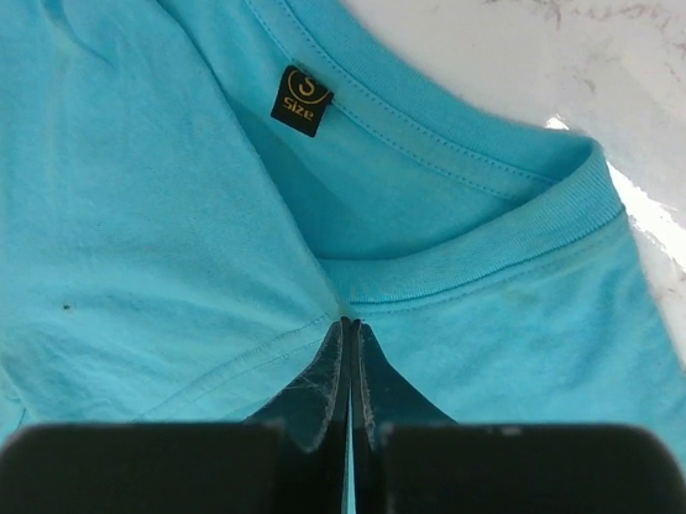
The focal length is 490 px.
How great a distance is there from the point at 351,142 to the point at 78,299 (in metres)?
0.14

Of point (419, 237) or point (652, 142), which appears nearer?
point (652, 142)

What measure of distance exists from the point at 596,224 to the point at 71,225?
19.0 centimetres

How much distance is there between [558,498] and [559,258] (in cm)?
13.1

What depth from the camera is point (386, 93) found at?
0.15 metres

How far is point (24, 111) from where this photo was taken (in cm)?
18.3

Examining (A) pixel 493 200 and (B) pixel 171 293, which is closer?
(A) pixel 493 200

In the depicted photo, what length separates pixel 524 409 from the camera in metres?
0.17

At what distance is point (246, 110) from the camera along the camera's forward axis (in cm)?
16.1

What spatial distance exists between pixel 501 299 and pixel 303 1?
0.369ft

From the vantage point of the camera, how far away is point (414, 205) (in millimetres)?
159

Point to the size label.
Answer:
(300, 99)

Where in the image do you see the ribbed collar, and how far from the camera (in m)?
(483, 253), 0.157 m

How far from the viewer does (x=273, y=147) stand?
0.16 meters

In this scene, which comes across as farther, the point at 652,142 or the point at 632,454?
the point at 652,142

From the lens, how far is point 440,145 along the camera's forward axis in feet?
0.49

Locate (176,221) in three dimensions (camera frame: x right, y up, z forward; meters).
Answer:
(-0.061, 0.013, 0.180)

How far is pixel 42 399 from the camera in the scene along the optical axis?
232mm

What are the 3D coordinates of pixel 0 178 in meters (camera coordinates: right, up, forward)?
(-0.137, 0.031, 0.196)
